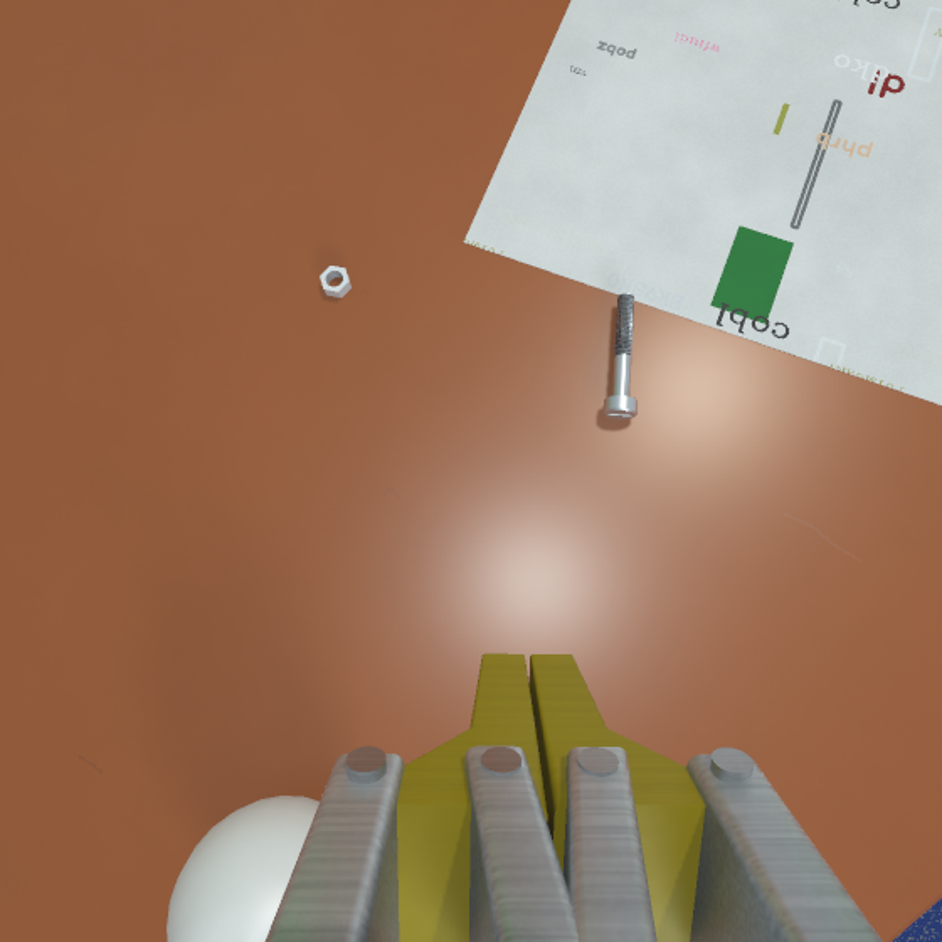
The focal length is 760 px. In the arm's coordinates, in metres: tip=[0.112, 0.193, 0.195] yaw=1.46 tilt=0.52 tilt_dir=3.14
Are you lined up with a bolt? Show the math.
Bolt: at (623, 364)
Going straight down, the gripper lands at: (517, 679)
Error right in the image ~ 0.038 m
Error up in the image ~ 0.104 m
Image right, in the arm's axes = (cos(yaw), sin(yaw)) = (cos(1.46), sin(1.46)) = (0.111, 0.994)
Image up, in the arm's axes = (-sin(yaw), cos(yaw)) = (-0.994, 0.111)
Move = error right * image right + error up * image up = 0.038 * (0.111, 0.994) + 0.104 * (-0.994, 0.111) = (-0.099, 0.049) m
Goal = tip + move = (0.112, 0.193) + (-0.099, 0.049) = (0.013, 0.242) m
Distance to move = sqrt((-0.099)**2 + 0.049**2) = 0.110 m
Lined up (within 0.02 m)? 0.110 >= 0.02, so no
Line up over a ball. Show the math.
Ball: at (239, 872)
Going straight down, the gripper lands at: (517, 679)
Error right in the image ~ -0.068 m
Error up in the image ~ -0.045 m
Image right, in the arm's axes = (cos(yaw), sin(yaw)) = (cos(1.46), sin(1.46)) = (0.111, 0.994)
Image up, in the arm's axes = (-sin(yaw), cos(yaw)) = (-0.994, 0.111)
Move = error right * image right + error up * image up = -0.068 * (0.111, 0.994) + (-0.045) * (-0.994, 0.111) = (0.037, -0.073) m
Goal = tip + move = (0.112, 0.193) + (0.037, -0.073) = (0.149, 0.120) m
Distance to move = sqrt(0.037**2 + (-0.073)**2) = 0.082 m
Lined up before moving (within 0.02 m)? 0.082 >= 0.02, so no
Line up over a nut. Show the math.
Nut: at (330, 276)
Going straight down, the gripper lands at: (517, 679)
Error right in the image ~ -0.066 m
Error up in the image ~ 0.142 m
Image right, in the arm's axes = (cos(yaw), sin(yaw)) = (cos(1.46), sin(1.46)) = (0.111, 0.994)
Image up, in the arm's axes = (-sin(yaw), cos(yaw)) = (-0.994, 0.111)
Move = error right * image right + error up * image up = -0.066 * (0.111, 0.994) + 0.142 * (-0.994, 0.111) = (-0.148, -0.050) m
Goal = tip + move = (0.112, 0.193) + (-0.148, -0.050) = (-0.036, 0.143) m
Distance to move = sqrt((-0.148)**2 + (-0.050)**2) = 0.156 m
Lined up before moving (within 0.02 m)? 0.156 >= 0.02, so no
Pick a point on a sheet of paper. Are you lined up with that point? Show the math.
Sheet of paper: at (742, 172)
Going straight down, the gripper lands at: (517, 679)
Error right in the image ~ 0.086 m
Error up in the image ~ 0.182 m
Image right, in the arm's axes = (cos(yaw), sin(yaw)) = (cos(1.46), sin(1.46)) = (0.111, 0.994)
Image up, in the arm's axes = (-sin(yaw), cos(yaw)) = (-0.994, 0.111)
Move = error right * image right + error up * image up = 0.086 * (0.111, 0.994) + 0.182 * (-0.994, 0.111) = (-0.171, 0.106) m
Goal = tip + move = (0.112, 0.193) + (-0.171, 0.106) = (-0.059, 0.299) m
Distance to move = sqrt((-0.171)**2 + 0.106**2) = 0.201 m
Lined up (within 0.02 m)? 0.201 >= 0.02, so no
